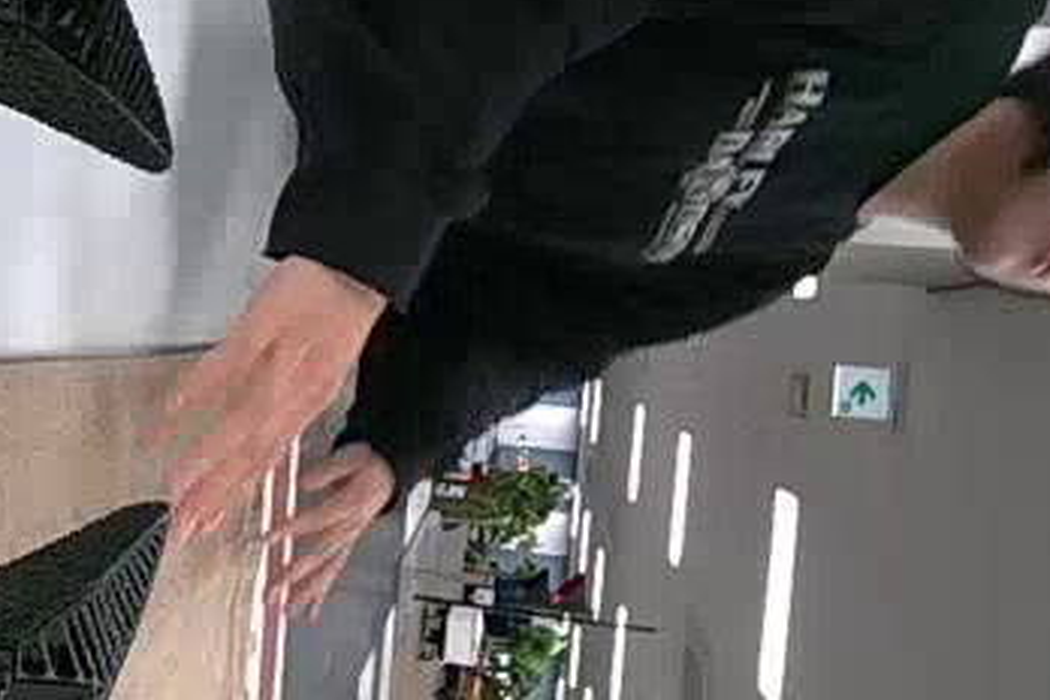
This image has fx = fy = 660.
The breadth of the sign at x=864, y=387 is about 24.5 centimetres.
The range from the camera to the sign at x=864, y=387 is 284.6 centimetres.
